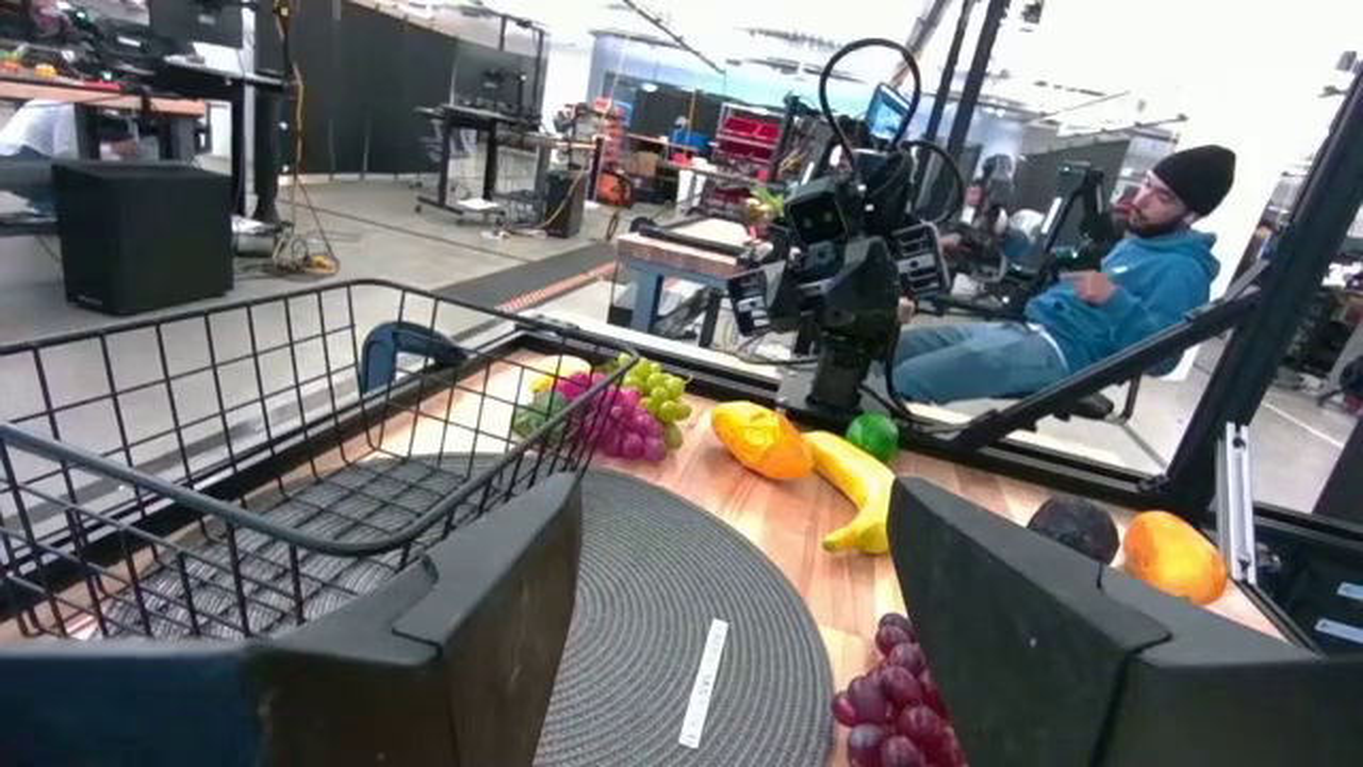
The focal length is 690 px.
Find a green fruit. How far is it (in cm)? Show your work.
Pixel: (874, 433)
Edges: (852, 423), (898, 446)
Apparent span = sqrt((898 - 852)^2 + (446 - 423)^2) = 51 px
Real span ≈ 4.8 cm
Distance = focal length * real span / apparent span = 690 * 4.8 / 51 = 64.9 cm
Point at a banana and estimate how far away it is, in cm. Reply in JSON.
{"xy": [859, 476], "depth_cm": 57.6}
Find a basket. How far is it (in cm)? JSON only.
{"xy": [263, 444], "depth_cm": 46.2}
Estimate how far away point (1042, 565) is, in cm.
7.4
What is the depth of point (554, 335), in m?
0.806
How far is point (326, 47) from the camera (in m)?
4.401
